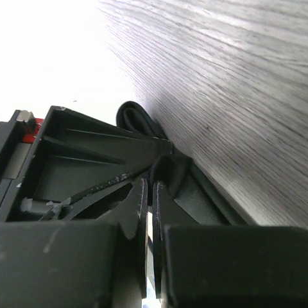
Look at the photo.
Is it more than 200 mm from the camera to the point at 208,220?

no

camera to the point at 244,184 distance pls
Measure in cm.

11.4 cm

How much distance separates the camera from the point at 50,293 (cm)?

2.9 cm

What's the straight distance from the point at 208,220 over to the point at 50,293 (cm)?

11.8 cm

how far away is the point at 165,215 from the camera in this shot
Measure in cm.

8.9 cm

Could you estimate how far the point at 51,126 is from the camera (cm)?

15.3 cm

